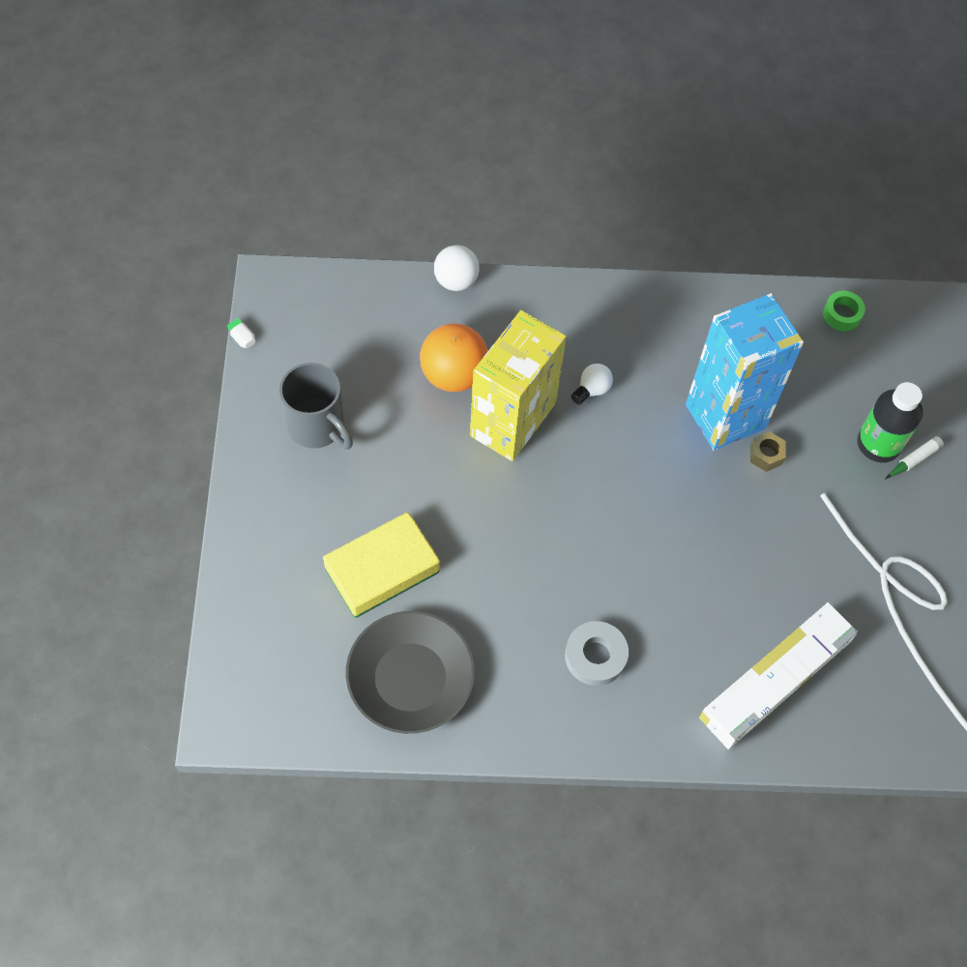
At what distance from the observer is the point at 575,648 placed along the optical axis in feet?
5.176

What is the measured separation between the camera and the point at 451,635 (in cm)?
157.9

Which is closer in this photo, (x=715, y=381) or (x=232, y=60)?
(x=715, y=381)

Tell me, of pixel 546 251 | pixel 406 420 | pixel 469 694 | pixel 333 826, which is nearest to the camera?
pixel 469 694

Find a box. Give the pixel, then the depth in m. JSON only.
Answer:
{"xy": [516, 385], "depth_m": 1.568}

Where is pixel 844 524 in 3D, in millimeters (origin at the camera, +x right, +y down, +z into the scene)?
(423, 48, 1670)

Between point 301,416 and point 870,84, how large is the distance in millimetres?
2094

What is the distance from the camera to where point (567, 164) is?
121.72 inches

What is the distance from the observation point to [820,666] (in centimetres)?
157.5

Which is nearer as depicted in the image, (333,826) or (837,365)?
(837,365)

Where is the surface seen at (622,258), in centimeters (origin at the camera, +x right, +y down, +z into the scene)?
(29.1, -47.1, 298.6)

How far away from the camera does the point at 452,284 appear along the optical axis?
177.1 cm

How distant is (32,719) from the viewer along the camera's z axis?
2.507m

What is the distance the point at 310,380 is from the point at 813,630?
0.647 meters

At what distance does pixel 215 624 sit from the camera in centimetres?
159.7

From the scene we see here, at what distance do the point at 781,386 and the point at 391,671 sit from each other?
0.551 meters

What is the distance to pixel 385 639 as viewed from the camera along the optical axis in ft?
5.197

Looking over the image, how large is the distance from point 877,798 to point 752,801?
0.220 m
